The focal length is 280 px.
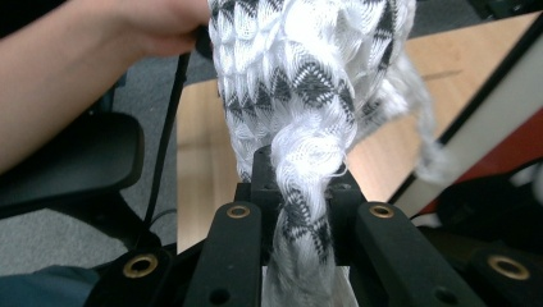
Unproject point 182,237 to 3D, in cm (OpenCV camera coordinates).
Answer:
(-10.2, 9.7, 32.1)

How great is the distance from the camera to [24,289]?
0.29 meters

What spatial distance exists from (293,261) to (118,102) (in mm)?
1418

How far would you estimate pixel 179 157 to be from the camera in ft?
1.21

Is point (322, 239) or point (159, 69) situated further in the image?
point (159, 69)

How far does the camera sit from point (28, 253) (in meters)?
0.98

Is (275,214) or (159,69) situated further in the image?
(159,69)

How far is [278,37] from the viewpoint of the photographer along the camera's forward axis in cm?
7.7

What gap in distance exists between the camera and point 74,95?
0.23m

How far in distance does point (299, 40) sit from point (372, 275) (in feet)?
0.20

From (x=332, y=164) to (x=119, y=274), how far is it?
5.6cm

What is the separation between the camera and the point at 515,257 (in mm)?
57

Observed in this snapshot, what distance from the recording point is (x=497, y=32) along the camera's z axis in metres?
0.39

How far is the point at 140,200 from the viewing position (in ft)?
3.40

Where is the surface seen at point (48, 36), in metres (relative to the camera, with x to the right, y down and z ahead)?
(-0.164, -0.086, 0.204)

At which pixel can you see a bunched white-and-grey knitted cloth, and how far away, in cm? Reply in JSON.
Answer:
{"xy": [301, 83], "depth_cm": 7.5}

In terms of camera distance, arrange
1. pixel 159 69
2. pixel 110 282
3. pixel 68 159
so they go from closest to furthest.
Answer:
pixel 110 282
pixel 68 159
pixel 159 69

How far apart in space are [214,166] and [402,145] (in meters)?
0.23
